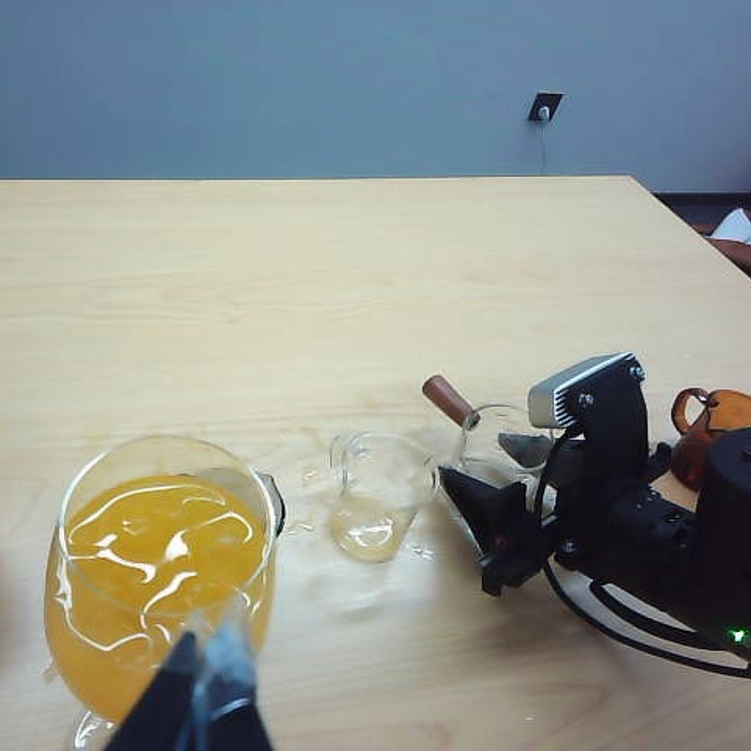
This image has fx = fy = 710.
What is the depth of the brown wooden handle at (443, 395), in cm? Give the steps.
True size ≈ 3.9 cm
Edge pixels: (427, 379), (466, 418)
Size in pixels = √((466 - 427)² + (418 - 379)²) = 55 px
Distance = focal length × true size / size in pixels = 710 × 3.9 / 55 = 50.3 cm
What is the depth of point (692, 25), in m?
2.126
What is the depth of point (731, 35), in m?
2.188
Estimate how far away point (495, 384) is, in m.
0.588
